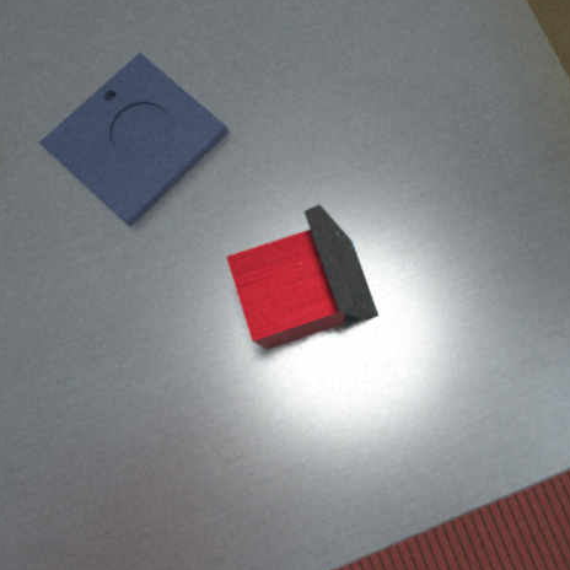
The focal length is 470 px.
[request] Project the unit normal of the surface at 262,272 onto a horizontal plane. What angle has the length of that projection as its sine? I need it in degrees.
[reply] about 0 degrees
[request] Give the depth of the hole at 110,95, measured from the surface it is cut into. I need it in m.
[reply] about 0.007 meters
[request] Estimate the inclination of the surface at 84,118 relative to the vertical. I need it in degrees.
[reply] about 90 degrees
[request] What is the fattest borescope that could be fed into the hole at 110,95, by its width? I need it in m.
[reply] about 0.009 meters
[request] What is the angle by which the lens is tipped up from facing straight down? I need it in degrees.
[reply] about 13 degrees
